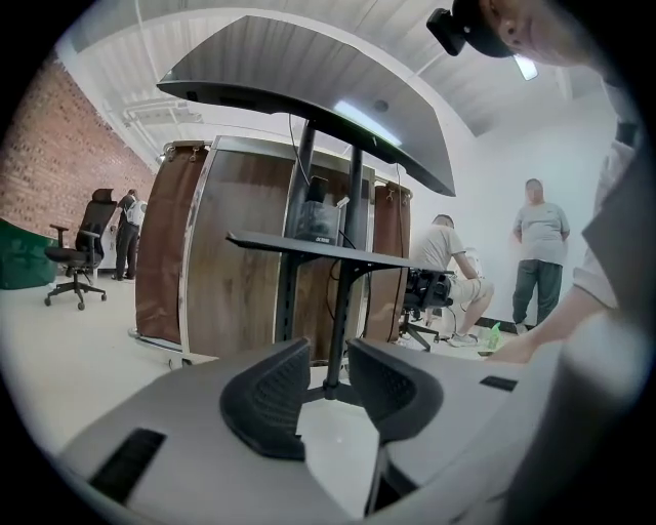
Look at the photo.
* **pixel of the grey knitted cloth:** Can't see any grey knitted cloth
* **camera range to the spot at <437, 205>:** 239 cm
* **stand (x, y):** <342, 309>
